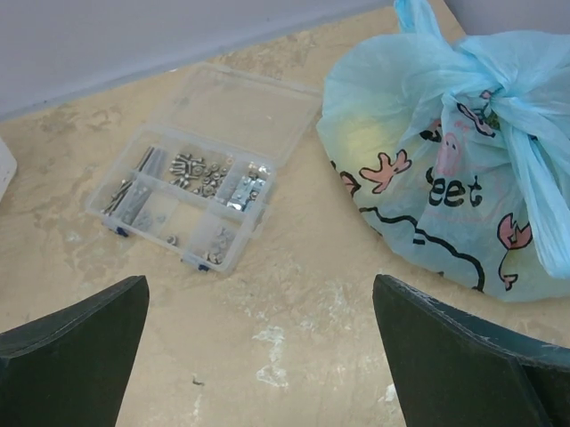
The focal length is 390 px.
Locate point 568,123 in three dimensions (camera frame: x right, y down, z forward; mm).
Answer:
(212, -68, 299)

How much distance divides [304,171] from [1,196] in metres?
0.412

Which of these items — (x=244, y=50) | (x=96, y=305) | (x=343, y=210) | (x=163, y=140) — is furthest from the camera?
(x=244, y=50)

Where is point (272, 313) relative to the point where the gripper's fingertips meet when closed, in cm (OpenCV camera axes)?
(-0.3, 7.7, 25.8)

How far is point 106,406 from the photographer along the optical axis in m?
0.104

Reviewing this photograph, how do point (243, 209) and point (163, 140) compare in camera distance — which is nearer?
point (243, 209)

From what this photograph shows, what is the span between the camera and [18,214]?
500 mm

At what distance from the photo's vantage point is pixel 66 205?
1.632ft

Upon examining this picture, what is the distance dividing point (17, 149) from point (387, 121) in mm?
527

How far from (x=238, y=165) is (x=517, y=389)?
426 millimetres

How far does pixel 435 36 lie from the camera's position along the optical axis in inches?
13.42

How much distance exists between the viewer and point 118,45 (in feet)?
1.849

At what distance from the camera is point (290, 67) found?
1.805ft

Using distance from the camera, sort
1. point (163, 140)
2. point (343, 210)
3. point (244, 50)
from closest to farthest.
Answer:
point (343, 210) < point (163, 140) < point (244, 50)

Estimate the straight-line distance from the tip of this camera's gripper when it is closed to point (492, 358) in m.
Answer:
0.089

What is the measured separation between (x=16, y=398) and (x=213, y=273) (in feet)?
1.212

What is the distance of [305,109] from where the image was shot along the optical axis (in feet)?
1.681

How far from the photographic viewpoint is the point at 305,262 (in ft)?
1.393

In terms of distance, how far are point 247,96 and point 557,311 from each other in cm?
43.4

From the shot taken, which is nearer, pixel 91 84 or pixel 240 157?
pixel 240 157

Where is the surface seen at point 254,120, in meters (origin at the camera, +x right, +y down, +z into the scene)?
(-0.042, -0.124, 0.516)

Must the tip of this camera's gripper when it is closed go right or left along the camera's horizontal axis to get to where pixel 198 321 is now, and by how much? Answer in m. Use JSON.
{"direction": "left", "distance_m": 0.084}

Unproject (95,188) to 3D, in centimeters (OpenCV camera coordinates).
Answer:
(-25.2, -3.4, 50.0)

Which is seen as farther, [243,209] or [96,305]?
[243,209]

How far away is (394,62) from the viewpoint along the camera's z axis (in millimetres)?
371

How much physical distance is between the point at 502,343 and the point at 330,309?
1.063 ft

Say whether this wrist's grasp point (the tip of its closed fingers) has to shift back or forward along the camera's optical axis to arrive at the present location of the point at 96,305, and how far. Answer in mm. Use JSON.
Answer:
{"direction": "back", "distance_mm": 46}
